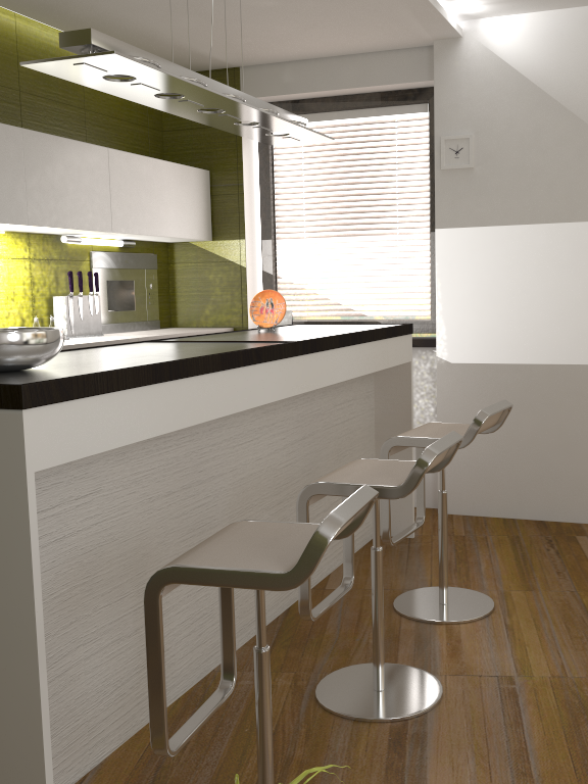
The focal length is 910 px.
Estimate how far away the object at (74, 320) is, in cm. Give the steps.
Edge pixels: (54, 317), (100, 317)
Actual size ≈ 24.6 cm
Size in pixels = 100 - 54 = 46 px
Distance = focal length * actual size / size in pixels = 910 * 24.6 / 46 = 486.7 cm
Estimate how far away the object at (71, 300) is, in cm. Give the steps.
Edge pixels: (70, 270), (71, 337)
Actual size ≈ 34.3 cm
Size in pixels = sqrt((71 - 70)^2 + (337 - 270)^2) = 67 px
Distance = focal length * actual size / size in pixels = 910 * 34.3 / 67 = 465.9 cm
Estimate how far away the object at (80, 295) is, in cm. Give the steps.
Edge pixels: (79, 270), (81, 319)
Actual size ≈ 25.8 cm
Size in pixels = sqrt((81 - 79)^2 + (319 - 270)^2) = 49 px
Distance = focal length * actual size / size in pixels = 910 * 25.8 / 49 = 479.1 cm
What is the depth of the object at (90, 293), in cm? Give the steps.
Edge pixels: (89, 271), (91, 315)
Actual size ≈ 23.4 cm
Size in pixels = sqrt((91 - 89)^2 + (315 - 271)^2) = 44 px
Distance = focal length * actual size / size in pixels = 910 * 23.4 / 44 = 484.0 cm
